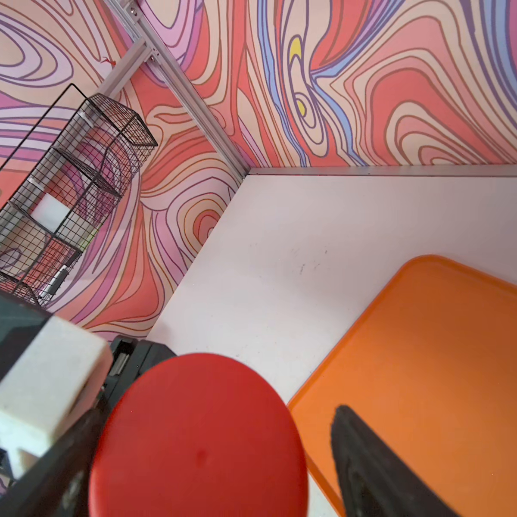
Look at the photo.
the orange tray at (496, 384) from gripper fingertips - 36.5 cm
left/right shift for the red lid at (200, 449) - 0.6 cm to the left
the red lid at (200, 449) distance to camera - 7.9 cm
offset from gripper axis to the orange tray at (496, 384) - 28.9 cm to the right, 15.9 cm down
